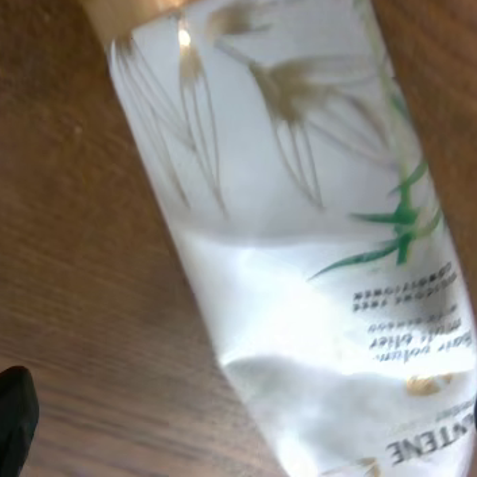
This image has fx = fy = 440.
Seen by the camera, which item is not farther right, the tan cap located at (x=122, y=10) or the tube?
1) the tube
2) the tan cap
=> 2
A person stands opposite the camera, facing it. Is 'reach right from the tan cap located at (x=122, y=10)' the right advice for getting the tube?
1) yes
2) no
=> 2
